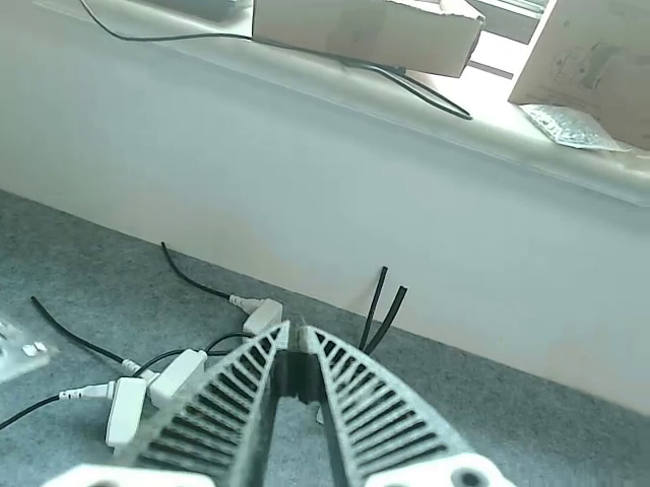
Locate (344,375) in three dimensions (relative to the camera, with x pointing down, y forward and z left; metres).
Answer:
(0.030, 0.105, -0.002)

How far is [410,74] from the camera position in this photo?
15.43 inches

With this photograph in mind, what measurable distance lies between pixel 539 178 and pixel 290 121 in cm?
22.8

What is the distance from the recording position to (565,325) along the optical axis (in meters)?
0.481

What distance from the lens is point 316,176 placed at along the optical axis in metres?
0.451

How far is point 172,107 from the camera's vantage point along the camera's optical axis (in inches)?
17.59

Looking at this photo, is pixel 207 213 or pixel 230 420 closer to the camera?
pixel 230 420

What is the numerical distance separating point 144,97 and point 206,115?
0.065 metres

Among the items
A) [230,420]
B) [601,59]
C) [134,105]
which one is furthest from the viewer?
[134,105]

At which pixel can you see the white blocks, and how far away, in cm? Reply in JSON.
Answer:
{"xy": [125, 410], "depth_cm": 35.0}

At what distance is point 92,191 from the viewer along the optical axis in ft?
1.741

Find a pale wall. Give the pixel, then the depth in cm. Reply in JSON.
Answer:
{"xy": [406, 192], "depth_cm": 43.9}

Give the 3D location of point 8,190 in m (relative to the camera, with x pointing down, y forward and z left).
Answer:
(-0.067, 0.562, 0.403)

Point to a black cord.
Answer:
[375, 302]

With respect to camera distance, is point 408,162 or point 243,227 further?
point 243,227

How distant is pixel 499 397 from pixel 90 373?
0.401m

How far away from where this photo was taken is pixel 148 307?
47.6 cm

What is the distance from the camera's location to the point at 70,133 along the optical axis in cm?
49.3

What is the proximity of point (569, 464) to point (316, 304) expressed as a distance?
0.302 metres

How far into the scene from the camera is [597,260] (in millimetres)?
432
